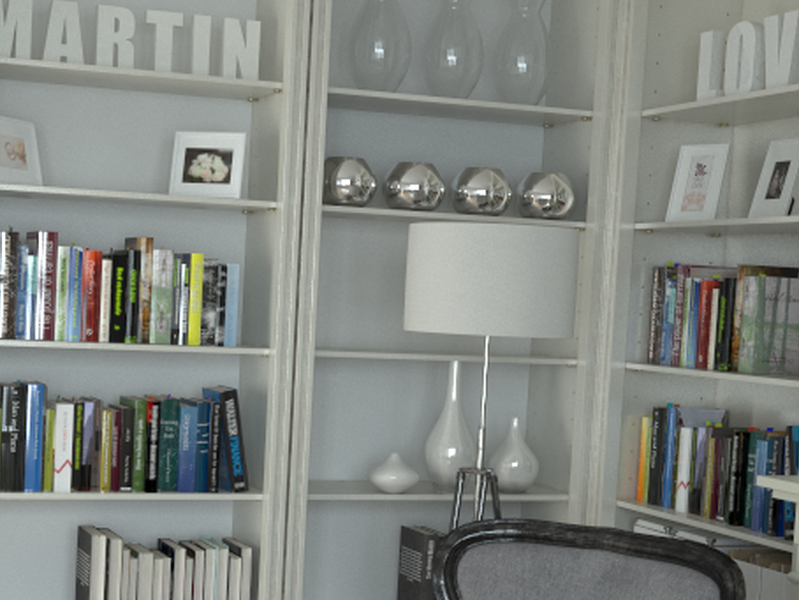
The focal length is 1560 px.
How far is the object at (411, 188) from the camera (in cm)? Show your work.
Opposite edges: (385, 186), (445, 186)
True span ≈ 17.7 cm
Span in the image = 445 − 385 = 60 px
Depth = focal length × true span / span in the image = 1560 × 17.7 / 60 = 460.2 cm
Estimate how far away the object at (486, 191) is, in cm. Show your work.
Opposite edges: (454, 191), (512, 191)
True span ≈ 17.1 cm
Span in the image = 512 − 454 = 58 px
Depth = focal length × true span / span in the image = 1560 × 17.1 / 58 = 459.9 cm
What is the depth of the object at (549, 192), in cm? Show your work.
Opposite edges: (518, 195), (574, 195)
True span ≈ 16.8 cm
Span in the image = 574 − 518 = 56 px
Depth = focal length × true span / span in the image = 1560 × 16.8 / 56 = 468.0 cm
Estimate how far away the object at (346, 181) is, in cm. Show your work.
Opposite edges: (323, 181), (376, 181)
True span ≈ 14.9 cm
Span in the image = 376 − 323 = 53 px
Depth = focal length × true span / span in the image = 1560 × 14.9 / 53 = 438.6 cm
